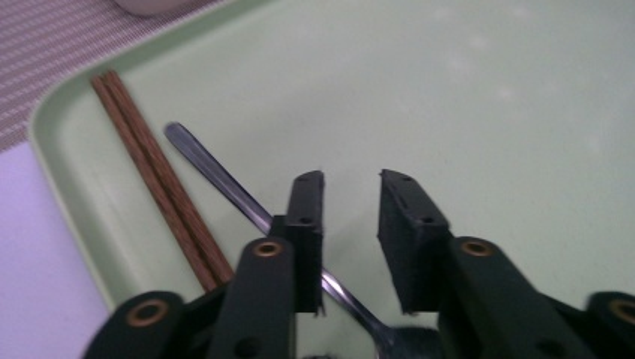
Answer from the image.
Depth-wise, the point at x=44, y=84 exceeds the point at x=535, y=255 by 54 mm.
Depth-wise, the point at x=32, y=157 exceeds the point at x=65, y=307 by 36 mm.
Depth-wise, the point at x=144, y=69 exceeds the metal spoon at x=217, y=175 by 37 mm.
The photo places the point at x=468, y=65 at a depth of 188 mm.
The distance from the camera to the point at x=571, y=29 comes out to 203 mm.
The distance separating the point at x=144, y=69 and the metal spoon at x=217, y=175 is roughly 91 mm.
